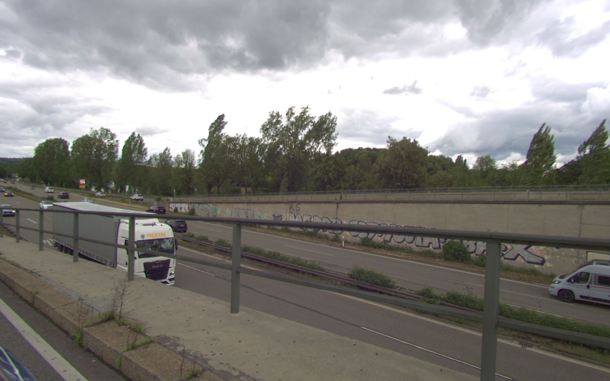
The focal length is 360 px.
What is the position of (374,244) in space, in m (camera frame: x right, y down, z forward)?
(7.20, 5.39, 37.37)

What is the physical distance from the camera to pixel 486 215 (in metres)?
31.0

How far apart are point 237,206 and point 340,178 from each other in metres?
16.1

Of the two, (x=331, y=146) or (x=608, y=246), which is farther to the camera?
(x=331, y=146)

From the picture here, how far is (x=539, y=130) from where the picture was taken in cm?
3752

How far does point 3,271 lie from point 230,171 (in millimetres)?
59114

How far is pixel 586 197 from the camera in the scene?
104 ft

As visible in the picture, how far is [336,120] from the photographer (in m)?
66.0

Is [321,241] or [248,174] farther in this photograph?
[248,174]

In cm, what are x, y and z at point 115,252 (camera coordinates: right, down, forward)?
(-1121, 356, 2090)

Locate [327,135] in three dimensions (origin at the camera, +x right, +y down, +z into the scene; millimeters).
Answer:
(4138, -9949, 66387)

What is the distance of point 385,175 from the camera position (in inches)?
1872

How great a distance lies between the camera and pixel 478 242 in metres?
31.4

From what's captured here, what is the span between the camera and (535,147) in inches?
1459

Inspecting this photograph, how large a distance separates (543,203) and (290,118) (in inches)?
1918

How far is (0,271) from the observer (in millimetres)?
6284

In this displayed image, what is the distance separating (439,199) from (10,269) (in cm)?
3924

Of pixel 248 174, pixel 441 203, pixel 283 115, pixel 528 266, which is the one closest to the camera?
pixel 528 266

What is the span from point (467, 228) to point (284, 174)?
1725 inches

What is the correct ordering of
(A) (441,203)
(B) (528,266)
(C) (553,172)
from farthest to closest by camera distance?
1. (C) (553,172)
2. (A) (441,203)
3. (B) (528,266)

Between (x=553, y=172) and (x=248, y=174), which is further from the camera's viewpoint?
(x=248, y=174)

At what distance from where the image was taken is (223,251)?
3129cm

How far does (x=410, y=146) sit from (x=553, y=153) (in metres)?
15.5
